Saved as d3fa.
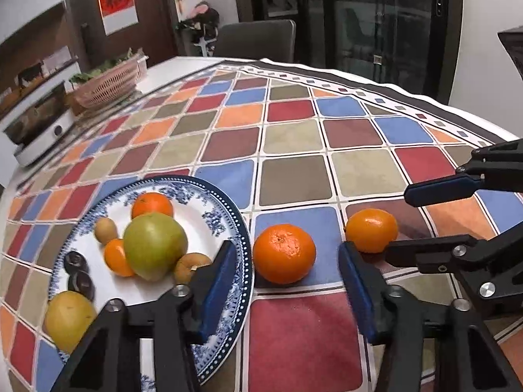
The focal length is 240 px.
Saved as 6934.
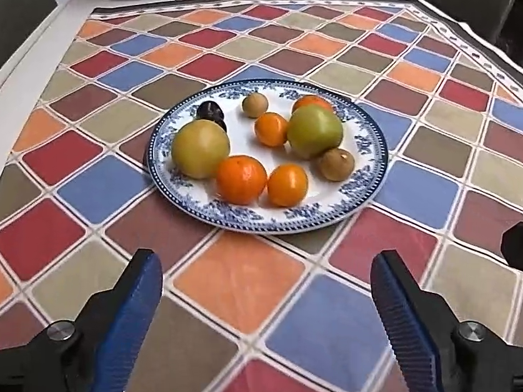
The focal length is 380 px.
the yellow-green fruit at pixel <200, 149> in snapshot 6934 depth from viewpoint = 295 millimeters.
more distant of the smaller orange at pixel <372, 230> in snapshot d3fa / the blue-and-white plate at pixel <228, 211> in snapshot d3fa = The blue-and-white plate.
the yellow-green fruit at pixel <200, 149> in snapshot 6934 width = 43 millimeters.
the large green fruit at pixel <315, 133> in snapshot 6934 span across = 48 millimeters.
